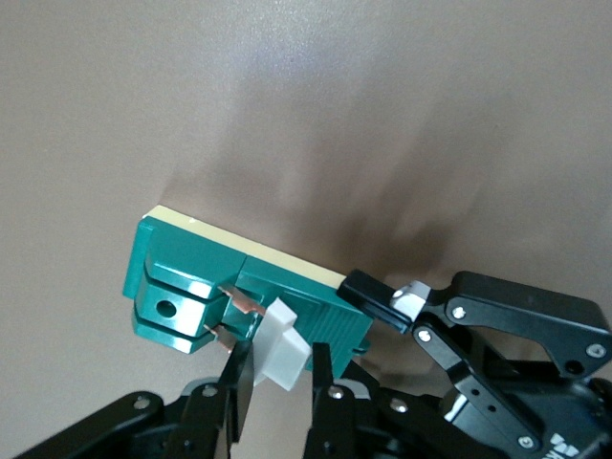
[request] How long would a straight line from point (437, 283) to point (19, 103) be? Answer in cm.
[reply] 22.3 cm
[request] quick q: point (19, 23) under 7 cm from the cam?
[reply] no
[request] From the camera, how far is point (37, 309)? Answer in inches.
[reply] 8.3 in
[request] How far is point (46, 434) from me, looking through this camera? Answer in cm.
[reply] 24.6 cm
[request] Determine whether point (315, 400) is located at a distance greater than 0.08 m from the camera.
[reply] yes
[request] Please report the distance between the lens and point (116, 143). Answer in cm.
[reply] 17.7 cm
